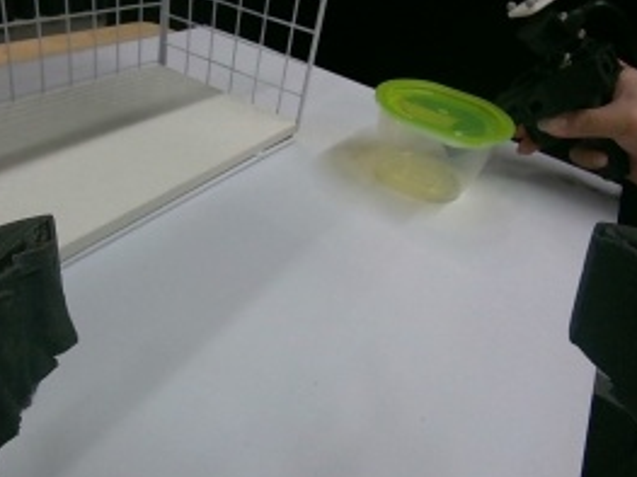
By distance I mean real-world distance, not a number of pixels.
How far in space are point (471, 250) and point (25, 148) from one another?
298mm

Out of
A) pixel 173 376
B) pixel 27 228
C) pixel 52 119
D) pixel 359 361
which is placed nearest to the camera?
pixel 27 228

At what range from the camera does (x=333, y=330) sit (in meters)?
0.27

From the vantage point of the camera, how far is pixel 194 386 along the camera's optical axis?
0.23 metres

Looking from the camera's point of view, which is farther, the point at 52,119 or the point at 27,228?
the point at 52,119

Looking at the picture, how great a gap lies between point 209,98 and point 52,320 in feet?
1.24

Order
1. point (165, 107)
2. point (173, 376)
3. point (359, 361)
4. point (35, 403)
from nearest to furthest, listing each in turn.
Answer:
point (35, 403), point (173, 376), point (359, 361), point (165, 107)

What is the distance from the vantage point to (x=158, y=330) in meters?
0.25

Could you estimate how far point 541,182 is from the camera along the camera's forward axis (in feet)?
1.58

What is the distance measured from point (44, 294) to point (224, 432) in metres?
0.15

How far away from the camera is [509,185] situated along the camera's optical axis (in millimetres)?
462

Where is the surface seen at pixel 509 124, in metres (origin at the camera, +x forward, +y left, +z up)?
(0.407, -0.143, 0.086)

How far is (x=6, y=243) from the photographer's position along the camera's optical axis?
7.7 cm

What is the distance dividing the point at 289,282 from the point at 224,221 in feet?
0.21

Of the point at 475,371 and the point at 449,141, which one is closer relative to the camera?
the point at 475,371

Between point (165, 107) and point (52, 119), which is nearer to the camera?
point (52, 119)

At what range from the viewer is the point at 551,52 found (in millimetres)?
419

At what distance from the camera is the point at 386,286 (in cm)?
31.3

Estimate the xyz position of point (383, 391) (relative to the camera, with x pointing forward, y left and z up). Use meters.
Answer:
(0.250, -0.030, -0.071)

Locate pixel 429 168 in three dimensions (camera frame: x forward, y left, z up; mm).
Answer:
(407, -83, 54)

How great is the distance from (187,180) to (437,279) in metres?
0.17

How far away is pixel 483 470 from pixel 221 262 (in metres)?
0.16

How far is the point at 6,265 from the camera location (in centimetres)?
7.4
